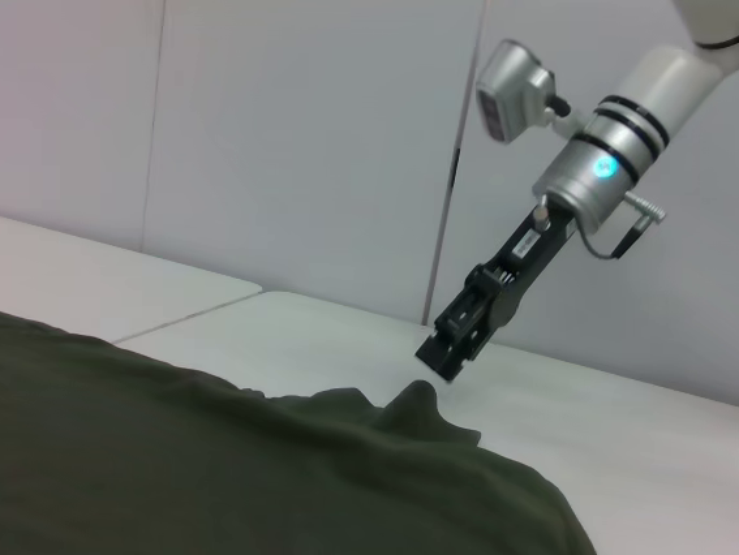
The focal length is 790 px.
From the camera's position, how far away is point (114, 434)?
0.470m

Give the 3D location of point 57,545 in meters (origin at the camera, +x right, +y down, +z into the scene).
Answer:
(-0.141, 0.122, 0.359)

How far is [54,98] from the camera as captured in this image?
918mm

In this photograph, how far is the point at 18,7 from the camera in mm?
912

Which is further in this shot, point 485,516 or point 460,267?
point 460,267

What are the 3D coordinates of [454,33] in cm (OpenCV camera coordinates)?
(8.0, -23.3, 76.3)

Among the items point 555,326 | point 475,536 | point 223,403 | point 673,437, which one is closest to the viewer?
point 475,536

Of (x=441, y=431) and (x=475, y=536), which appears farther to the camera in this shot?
(x=441, y=431)

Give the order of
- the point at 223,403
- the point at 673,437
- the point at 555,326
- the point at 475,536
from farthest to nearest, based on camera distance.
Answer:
the point at 555,326
the point at 673,437
the point at 223,403
the point at 475,536

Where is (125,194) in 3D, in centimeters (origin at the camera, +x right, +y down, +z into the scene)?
(-28.2, -9.6, 91.2)

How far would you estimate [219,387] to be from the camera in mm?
541

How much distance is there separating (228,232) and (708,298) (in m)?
0.489

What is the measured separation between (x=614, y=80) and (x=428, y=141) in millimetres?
178

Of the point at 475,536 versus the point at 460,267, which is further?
the point at 460,267

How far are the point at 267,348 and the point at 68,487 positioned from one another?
0.926ft

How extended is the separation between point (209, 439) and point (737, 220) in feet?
1.671

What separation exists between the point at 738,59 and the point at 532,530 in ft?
1.067

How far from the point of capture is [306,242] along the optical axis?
2.787 ft

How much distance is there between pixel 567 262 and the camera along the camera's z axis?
77.1cm

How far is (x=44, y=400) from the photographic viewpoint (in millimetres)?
504

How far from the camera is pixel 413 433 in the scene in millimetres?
523

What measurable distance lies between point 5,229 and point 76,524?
2.063 ft

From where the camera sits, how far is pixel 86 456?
441 mm
